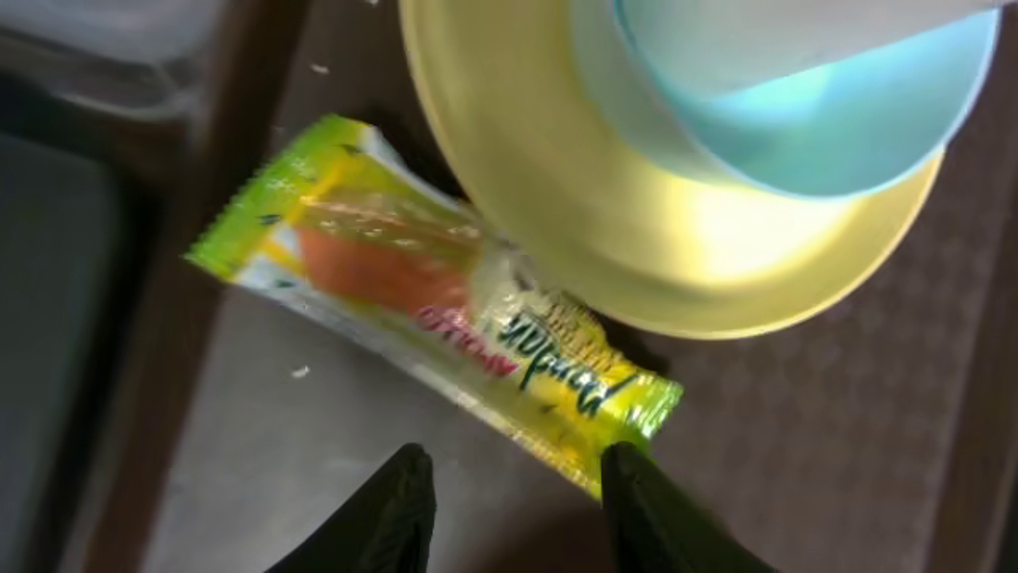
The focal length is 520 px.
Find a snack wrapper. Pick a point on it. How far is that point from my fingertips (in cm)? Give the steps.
Where the fingertips would meet: at (507, 470), depth ≈ 9.5 cm
Snack wrapper: at (422, 303), depth ≈ 14.1 cm
Ahead = object depth − fingertip depth = 14.1 − 9.5 = 4.6 cm
Right of the fingertips ≈ -2.4 cm
Down from the fingertips ≈ -2.9 cm
Total distance = √(ahead² + right² + down²) = √(4.6² + (-2.4)² + (-2.9)²) = 5.9 cm
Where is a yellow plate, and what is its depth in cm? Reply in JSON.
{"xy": [668, 261], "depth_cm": 16.4}
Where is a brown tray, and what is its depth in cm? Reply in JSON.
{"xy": [845, 462], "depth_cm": 19.2}
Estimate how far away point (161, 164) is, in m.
0.124
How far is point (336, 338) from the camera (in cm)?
14.3
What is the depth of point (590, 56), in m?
0.140
